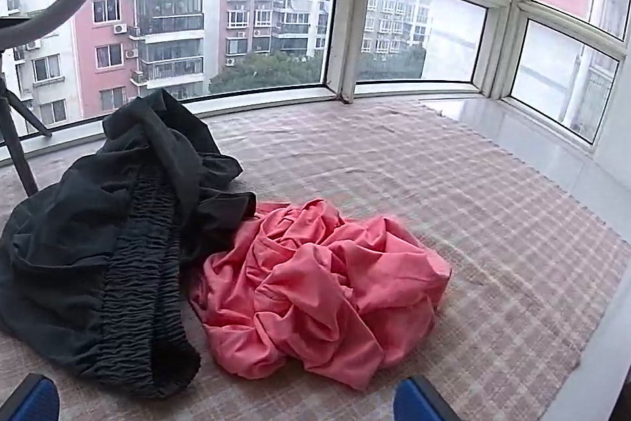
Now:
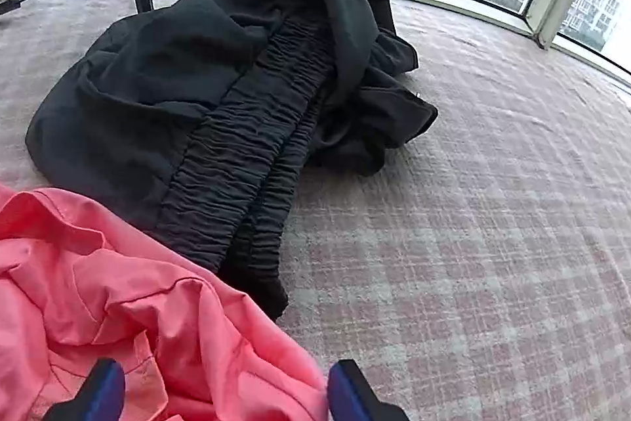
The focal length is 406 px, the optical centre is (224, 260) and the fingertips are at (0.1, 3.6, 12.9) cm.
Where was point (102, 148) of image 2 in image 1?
[45, 302]
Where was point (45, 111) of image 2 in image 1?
out of view
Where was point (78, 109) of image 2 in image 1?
[16, 280]
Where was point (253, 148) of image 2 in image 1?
[146, 272]
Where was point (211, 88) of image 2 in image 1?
[106, 242]
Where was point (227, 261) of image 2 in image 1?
[154, 343]
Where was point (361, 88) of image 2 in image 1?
[197, 205]
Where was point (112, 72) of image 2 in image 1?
[34, 248]
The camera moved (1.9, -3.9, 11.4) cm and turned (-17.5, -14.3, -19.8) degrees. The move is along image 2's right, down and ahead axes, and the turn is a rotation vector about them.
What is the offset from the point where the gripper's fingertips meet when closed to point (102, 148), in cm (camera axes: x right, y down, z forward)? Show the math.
Same point in image 1: (45, 302)
Lens distortion: too large to triangulate
Depth by eye ≈ 25.2 cm
Right of the camera ≈ -8.0 cm
Down from the camera ≈ -7.4 cm
Offset = (right, down, depth) - fingertips = (-8.0, -7.4, 25.2) - (0.1, 3.6, 12.9) = (-8.1, -11.0, 12.3) cm
Would closing now pinch that exact spot? no
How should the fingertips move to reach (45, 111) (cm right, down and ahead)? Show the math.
Same point in image 1: out of view, so can't triangulate
Depth by eye ≈ 28.2 cm
Right of the camera ≈ -14.1 cm
Down from the camera ≈ -11.7 cm
Offset = (right, down, depth) - fingertips = (-14.1, -11.7, 28.2) - (0.1, 3.6, 12.9) = (-14.2, -15.3, 15.3) cm
Would closing now pinch that exact spot? no
